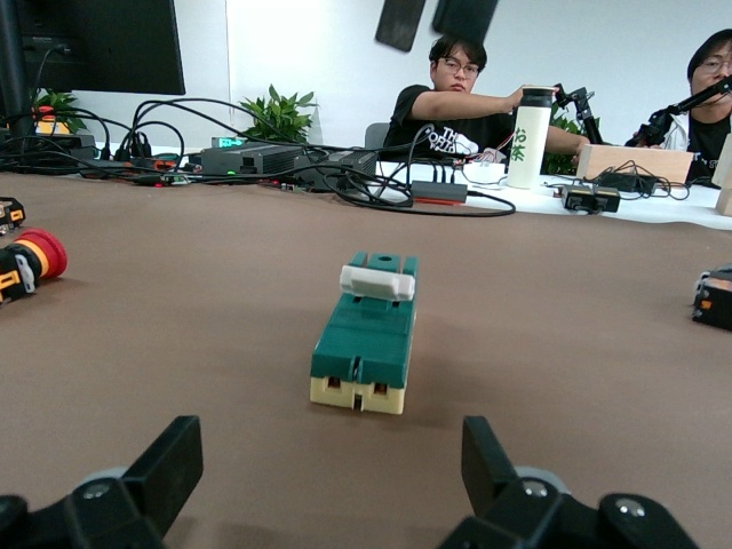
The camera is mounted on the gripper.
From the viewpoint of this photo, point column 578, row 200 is 77.9 cm away.
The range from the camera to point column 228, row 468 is 17.3 cm.
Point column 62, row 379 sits 22.0 cm from the camera.
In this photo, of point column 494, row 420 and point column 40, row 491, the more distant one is point column 494, row 420.
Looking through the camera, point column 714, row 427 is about 21.4 cm away.
